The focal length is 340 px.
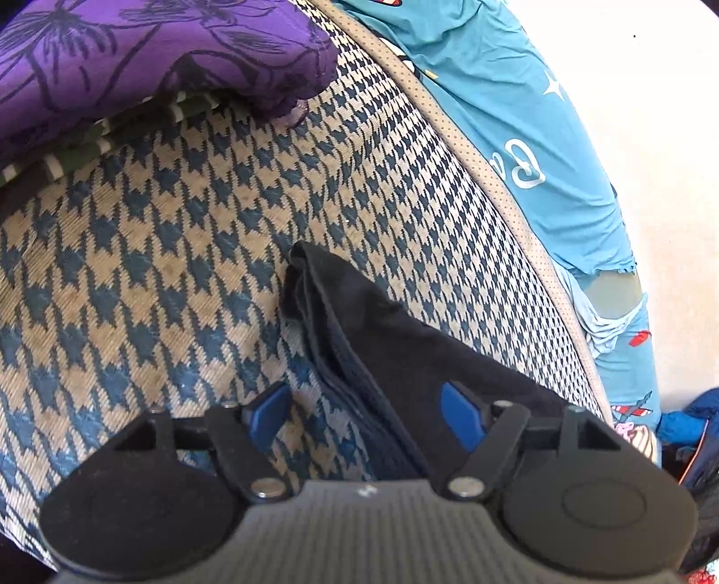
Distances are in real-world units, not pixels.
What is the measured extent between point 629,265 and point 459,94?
411 millimetres

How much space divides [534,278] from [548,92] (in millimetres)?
274

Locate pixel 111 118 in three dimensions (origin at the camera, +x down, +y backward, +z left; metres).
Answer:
(-0.093, -0.106, 0.125)

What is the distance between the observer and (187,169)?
14.8 centimetres

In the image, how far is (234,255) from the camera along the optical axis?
161 millimetres

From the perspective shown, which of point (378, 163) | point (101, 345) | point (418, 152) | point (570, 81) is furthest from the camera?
point (570, 81)

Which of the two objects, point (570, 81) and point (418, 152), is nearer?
point (418, 152)

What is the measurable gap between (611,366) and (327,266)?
2.401 feet

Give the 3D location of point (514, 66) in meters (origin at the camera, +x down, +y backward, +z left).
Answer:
(-0.312, -0.315, -0.189)

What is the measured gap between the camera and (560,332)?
1.592 ft

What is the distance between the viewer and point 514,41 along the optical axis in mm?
293

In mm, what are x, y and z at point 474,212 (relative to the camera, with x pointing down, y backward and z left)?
(-114, -365, -125)

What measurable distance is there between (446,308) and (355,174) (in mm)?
136

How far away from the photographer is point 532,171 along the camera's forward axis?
398 mm

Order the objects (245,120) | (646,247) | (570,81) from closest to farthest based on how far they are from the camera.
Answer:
(245,120)
(570,81)
(646,247)

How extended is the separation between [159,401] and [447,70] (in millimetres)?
449

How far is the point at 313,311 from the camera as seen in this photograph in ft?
0.552

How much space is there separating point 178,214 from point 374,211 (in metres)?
0.149

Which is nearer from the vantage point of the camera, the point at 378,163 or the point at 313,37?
the point at 313,37

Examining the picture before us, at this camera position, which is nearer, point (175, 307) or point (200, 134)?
point (175, 307)

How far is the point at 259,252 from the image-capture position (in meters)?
0.167

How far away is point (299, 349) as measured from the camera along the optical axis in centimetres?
17.6

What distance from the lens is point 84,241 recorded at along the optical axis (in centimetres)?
10.4
